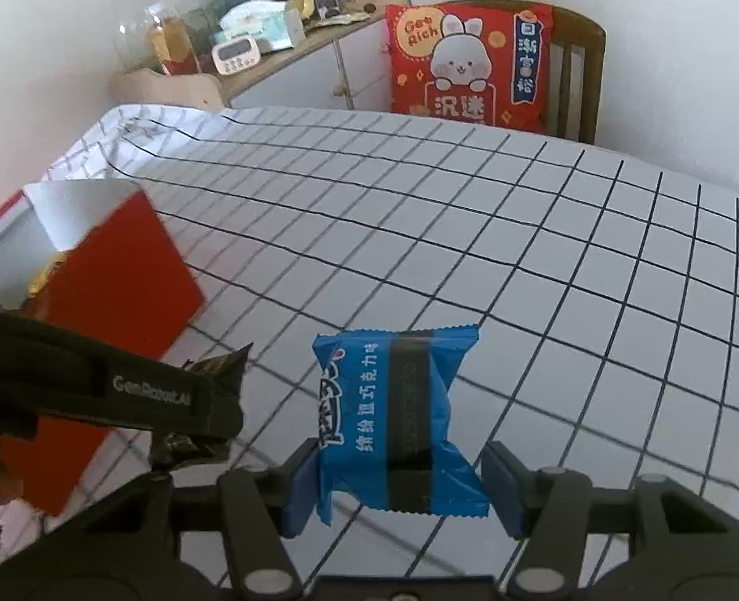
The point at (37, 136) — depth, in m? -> Its depth is about 0.66 m.
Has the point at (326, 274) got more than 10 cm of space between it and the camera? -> Yes.
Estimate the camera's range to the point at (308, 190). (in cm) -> That's 42 cm.
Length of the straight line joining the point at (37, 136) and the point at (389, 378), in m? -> About 0.90 m apart.
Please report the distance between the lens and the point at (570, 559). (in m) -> Close to 0.06 m.
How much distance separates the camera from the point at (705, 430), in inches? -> Estimated at 7 in.
